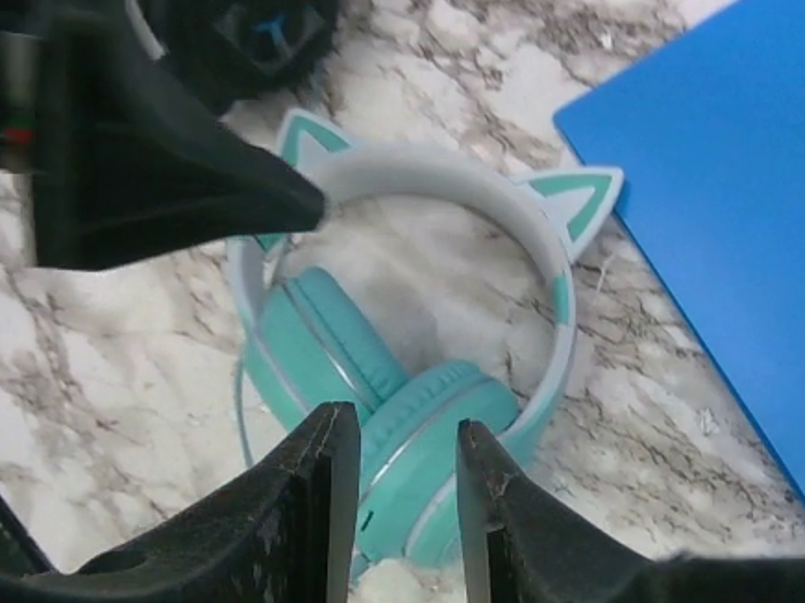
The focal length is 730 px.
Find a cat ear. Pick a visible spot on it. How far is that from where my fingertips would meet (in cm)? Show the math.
Where the fingertips would meet: at (397, 437), depth: about 14.9 cm
Cat ear: at (578, 196), depth: about 32.6 cm
Ahead = object depth - fingertip depth = 32.6 - 14.9 = 17.7 cm
Right of the fingertips: about 7.4 cm
Down from the fingertips: about -8.5 cm
Distance = sqrt(ahead^2 + right^2 + down^2) = sqrt(17.7^2 + 7.4^2 + (-8.5)^2) = 21.0 cm
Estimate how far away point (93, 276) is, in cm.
43.0
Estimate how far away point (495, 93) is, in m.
0.372
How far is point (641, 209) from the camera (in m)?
0.330
